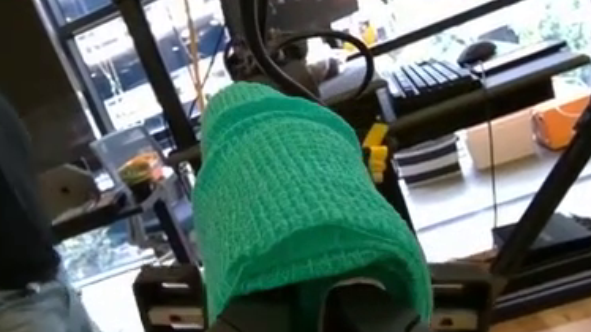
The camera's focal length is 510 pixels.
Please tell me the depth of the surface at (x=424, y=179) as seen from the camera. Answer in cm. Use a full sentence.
The camera is separated from the surface at (x=424, y=179) by 316.1 centimeters.
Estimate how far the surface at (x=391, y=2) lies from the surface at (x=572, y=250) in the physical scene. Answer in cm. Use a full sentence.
From the surface at (x=572, y=250) to the surface at (x=391, y=2) it is 269.9 centimeters.
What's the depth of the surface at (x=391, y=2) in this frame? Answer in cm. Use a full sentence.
Relative to the camera, the surface at (x=391, y=2) sits at a depth of 317.0 centimeters.
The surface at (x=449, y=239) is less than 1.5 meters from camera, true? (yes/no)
No.
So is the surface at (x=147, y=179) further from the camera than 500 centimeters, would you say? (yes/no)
No.
